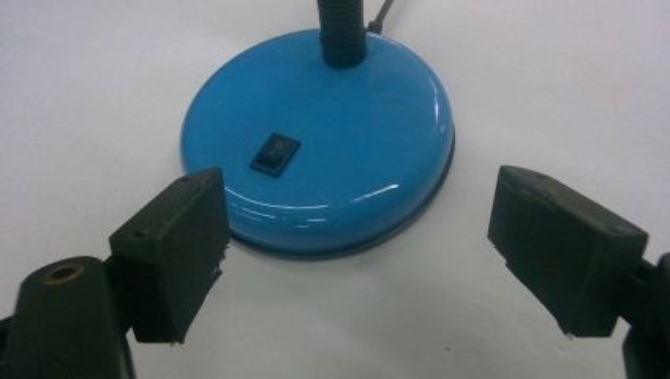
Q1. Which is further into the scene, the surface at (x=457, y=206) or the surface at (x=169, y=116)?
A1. The surface at (x=169, y=116), by depth.

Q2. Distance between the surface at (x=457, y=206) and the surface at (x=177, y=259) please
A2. Roughly 12.7 cm.

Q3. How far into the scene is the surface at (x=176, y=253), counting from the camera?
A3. The depth is 7.0 cm.

